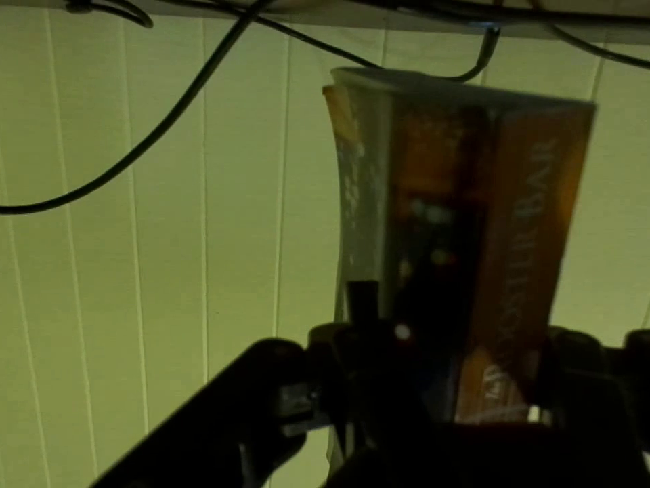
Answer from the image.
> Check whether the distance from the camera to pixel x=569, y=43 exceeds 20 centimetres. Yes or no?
Yes.
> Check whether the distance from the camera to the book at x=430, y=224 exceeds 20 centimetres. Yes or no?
No.
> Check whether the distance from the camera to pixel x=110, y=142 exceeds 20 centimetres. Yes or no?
Yes.
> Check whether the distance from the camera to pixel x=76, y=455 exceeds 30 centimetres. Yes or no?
Yes.
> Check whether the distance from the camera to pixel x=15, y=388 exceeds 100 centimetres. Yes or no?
No.
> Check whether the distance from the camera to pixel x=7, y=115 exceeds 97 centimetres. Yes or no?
No.
